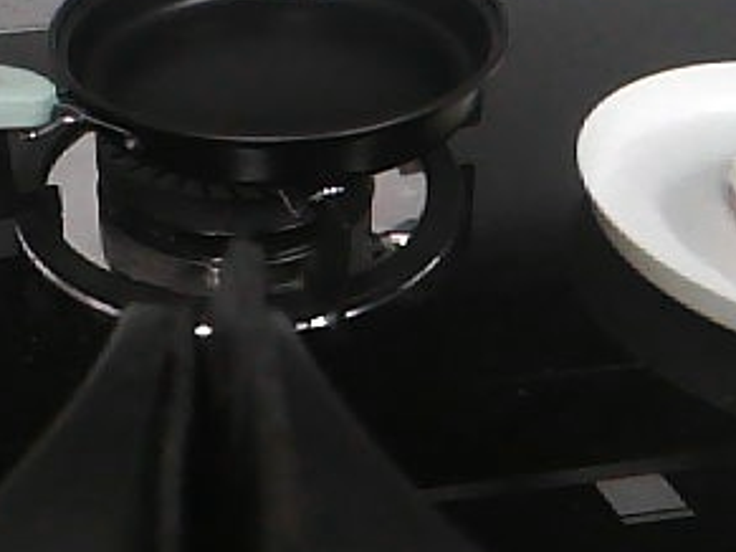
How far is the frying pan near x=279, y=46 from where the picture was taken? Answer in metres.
0.492
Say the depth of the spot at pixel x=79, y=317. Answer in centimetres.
43.9
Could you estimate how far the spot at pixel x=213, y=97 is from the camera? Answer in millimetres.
462
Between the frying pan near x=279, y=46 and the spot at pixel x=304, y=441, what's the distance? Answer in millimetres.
413
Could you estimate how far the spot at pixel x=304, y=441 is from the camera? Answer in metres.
0.094
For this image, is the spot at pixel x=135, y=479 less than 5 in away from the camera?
yes
